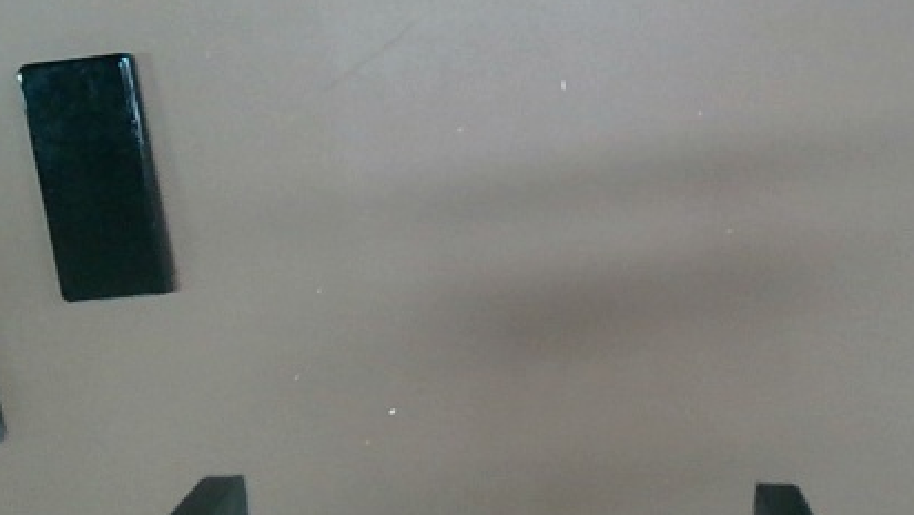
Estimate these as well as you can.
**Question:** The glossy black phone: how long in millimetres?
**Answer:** 156

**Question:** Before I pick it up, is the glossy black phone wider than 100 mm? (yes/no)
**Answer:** no

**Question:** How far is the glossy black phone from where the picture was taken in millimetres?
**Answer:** 557

